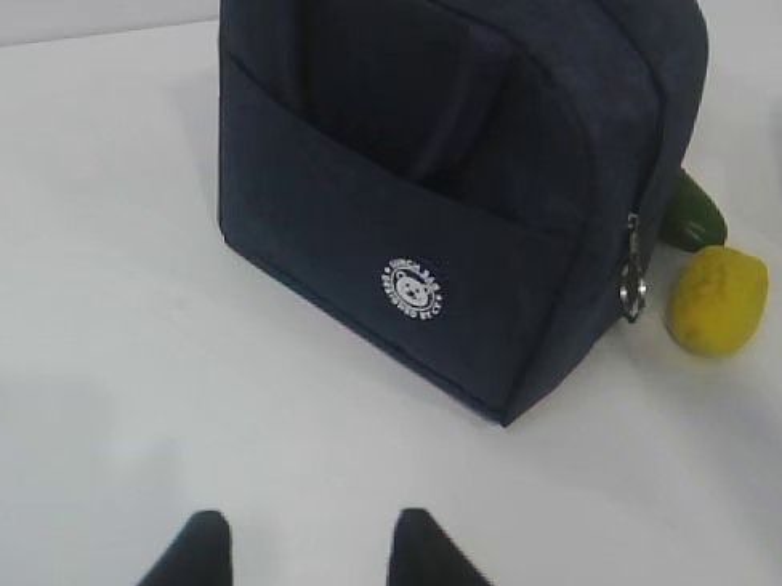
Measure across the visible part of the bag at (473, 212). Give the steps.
True size ≈ 23.8 cm
Opposite edges: (218, 212), (662, 212)
Size in the image = 662 - 218 = 444 px
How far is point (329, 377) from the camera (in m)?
0.425
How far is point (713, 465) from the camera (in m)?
0.391
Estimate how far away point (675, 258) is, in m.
0.467
